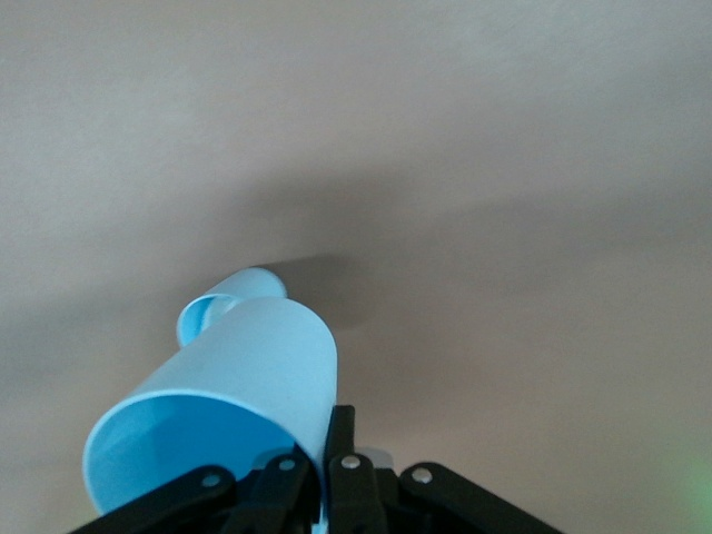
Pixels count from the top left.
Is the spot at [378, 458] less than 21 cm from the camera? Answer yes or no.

no

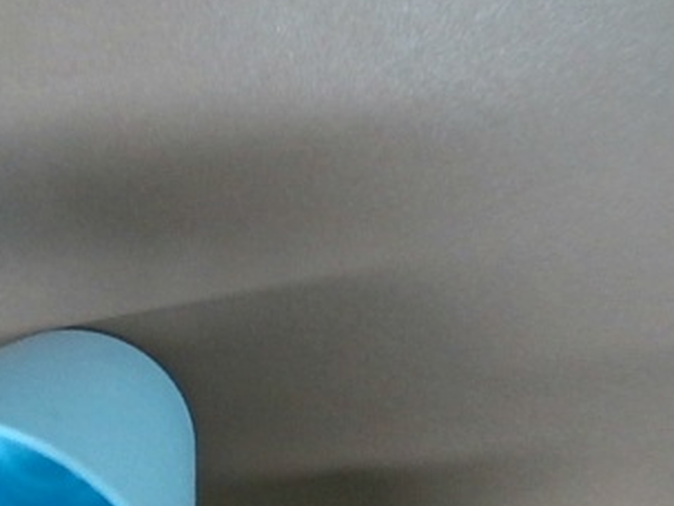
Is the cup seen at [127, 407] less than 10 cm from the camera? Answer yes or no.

no

